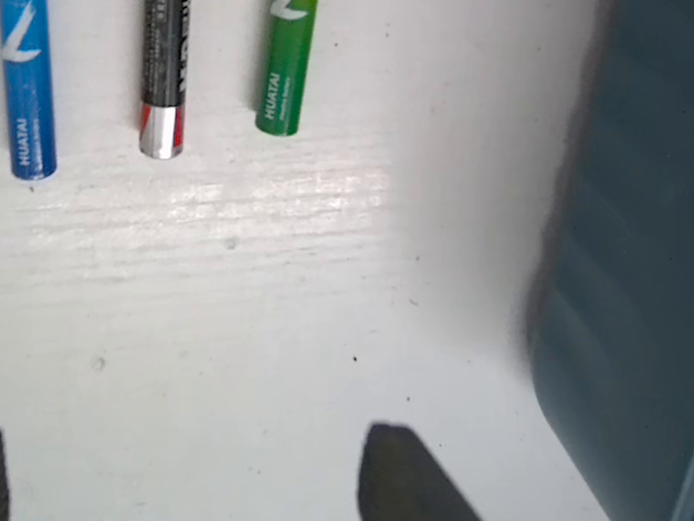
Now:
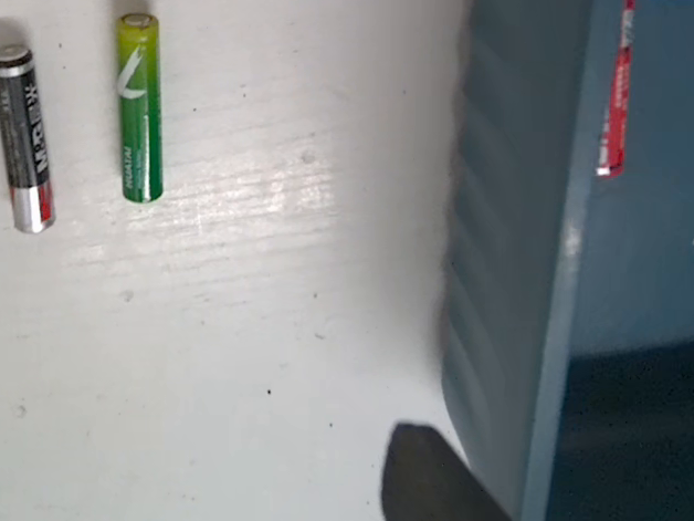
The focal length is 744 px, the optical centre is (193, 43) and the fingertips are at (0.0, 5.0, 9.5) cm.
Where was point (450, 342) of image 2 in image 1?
[554, 314]
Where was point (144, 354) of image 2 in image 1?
[238, 309]
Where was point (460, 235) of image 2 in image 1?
[585, 200]
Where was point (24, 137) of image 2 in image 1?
[172, 50]
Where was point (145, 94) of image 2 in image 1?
[304, 16]
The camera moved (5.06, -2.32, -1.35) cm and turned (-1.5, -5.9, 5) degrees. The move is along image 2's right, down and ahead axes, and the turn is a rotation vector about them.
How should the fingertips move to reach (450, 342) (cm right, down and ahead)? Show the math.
In image 1: (554, 314)
Lens distortion: small
With the camera's turn undone = (554, 314) rotated by (1.5, 5.9, -5) degrees = (673, 270)
Disparity in x = 673 - 450 = 223 px
Pixels from centre = 673 - 193 = 480 px
Depth = (focal length * move right - pixels from centre * move ahead) / disparity = (744 * 5.06 - 480 * (-1.35)) / 223 = (3764.64 - (-648)) / 223 = 4412.64 / 223 = 19.8 cm
Right of the camera ≈ 6.8 cm
Down from the camera ≈ 7.4 cm
From the fingertips = (right, down, depth) - fingertips = (6.8, 7.4, 19.8) - (0.0, 5.0, 9.5) = (6.8, 2.4, 10.3) cm
Between the fingers? no
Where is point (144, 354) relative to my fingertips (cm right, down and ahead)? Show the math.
In image 1: (238, 309)
Lens distortion: small
With the camera's turn undone = (238, 309) rotated by (1.5, 5.9, -5) degrees = (337, 282)
Disparity in x = 337 - 144 = 193 px
Pixels from centre = 337 - 193 = 144 px
Depth = (focal length * move right - pixels from centre * move ahead) / disparity = (744 * 5.06 - 144 * (-1.35)) / 193 = (3764.64 - (-194.4)) / 193 = 3959.04 / 193 = 20.5 cm
Right of the camera ≈ -1.4 cm
Down from the camera ≈ 8.0 cm
From the fingertips = (right, down, depth) - fingertips = (-1.4, 8.0, 20.5) - (0.0, 5.0, 9.5) = (-1.4, 3.0, 11.0) cm
Between the fingers? no
